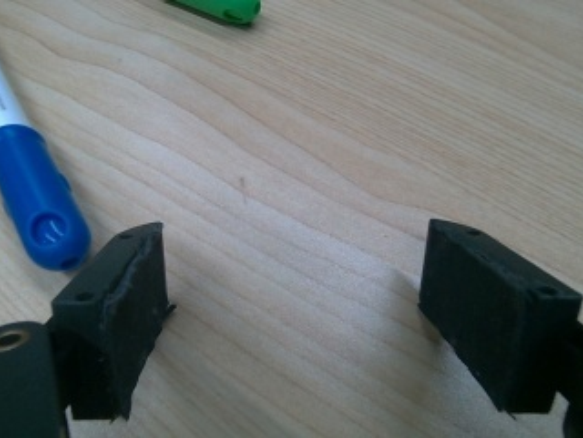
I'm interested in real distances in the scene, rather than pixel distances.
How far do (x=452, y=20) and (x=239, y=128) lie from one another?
0.109 metres

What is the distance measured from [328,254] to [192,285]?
4.0cm

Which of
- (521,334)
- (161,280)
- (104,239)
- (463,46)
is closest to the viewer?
(521,334)

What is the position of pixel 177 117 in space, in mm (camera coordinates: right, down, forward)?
(-40, -36, 137)

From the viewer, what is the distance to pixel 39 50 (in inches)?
5.92

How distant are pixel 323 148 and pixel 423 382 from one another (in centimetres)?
7.6

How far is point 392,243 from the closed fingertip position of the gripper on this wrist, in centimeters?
3.0

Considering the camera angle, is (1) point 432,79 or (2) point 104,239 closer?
(2) point 104,239

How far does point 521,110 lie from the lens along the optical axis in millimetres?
149

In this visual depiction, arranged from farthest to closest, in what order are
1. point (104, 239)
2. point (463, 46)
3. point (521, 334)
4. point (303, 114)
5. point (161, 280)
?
point (463, 46) > point (303, 114) > point (104, 239) > point (161, 280) > point (521, 334)

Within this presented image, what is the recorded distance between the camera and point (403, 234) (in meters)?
0.120

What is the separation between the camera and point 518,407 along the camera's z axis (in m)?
0.069

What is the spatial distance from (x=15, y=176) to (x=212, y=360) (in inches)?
2.95

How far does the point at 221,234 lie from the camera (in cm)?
11.6

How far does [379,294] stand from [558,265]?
0.175ft

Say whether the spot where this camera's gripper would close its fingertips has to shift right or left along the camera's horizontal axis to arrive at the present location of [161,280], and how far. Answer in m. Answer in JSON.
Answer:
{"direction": "left", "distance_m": 0.029}

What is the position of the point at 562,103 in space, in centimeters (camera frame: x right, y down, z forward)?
(9.9, -4.3, 15.3)

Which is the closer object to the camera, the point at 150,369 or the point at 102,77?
the point at 150,369

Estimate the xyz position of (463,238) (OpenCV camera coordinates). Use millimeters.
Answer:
(34, 4, 82)

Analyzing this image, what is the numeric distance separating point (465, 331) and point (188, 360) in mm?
64

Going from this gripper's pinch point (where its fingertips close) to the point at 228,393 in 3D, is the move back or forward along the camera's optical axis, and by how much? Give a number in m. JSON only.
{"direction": "back", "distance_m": 0.018}

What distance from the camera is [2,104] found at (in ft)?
0.393

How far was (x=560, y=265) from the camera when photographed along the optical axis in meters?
0.119

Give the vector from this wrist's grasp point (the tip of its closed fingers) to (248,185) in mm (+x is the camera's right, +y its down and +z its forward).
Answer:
(-14, -17, 12)

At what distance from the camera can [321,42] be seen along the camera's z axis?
16.2 cm

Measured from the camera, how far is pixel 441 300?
8.6 cm
